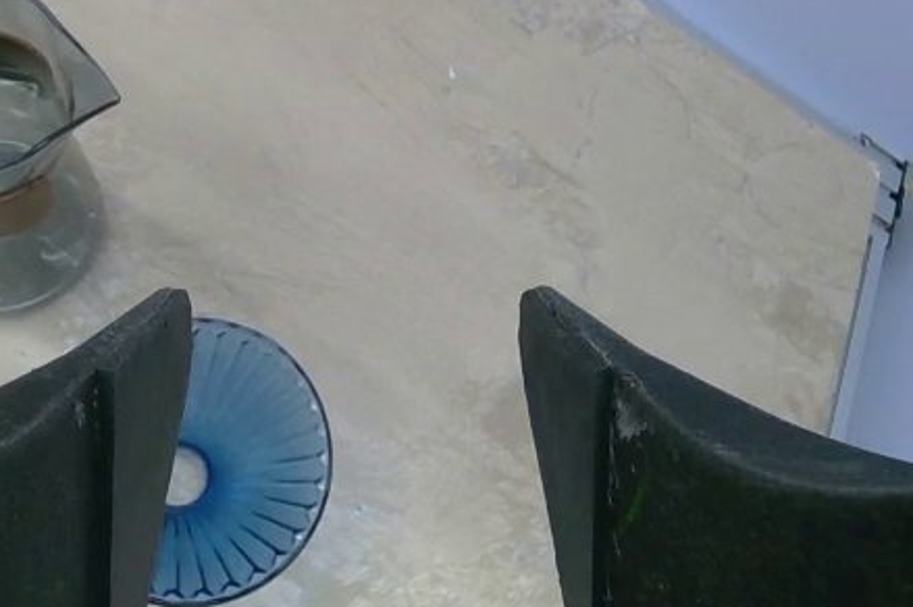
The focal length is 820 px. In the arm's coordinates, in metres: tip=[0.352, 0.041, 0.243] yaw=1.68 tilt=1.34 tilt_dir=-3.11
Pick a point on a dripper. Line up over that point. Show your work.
Dripper: pixel (248, 460)
Spot straight below the gripper: (207, 471)
Error right in the picture ~ 0.014 m
Error up in the picture ~ 0.001 m
Picture right, in the arm's axes = (cos(yaw), sin(yaw)) = (cos(1.68), sin(1.68)) = (-0.109, 0.994)
Picture up, in the arm's axes = (-sin(yaw), cos(yaw)) = (-0.994, -0.109)
Move = error right * picture right + error up * picture up = 0.014 * (-0.109, 0.994) + 0.001 * (-0.994, -0.109) = (-0.003, 0.014) m
Target = tip + move = (0.352, 0.041) + (-0.003, 0.014) = (0.349, 0.055) m
Length of the move = sqrt((-0.003)**2 + 0.014**2) = 0.014 m
Lined up to begin with (within 0.02 m)? 0.014 < 0.02, so yes
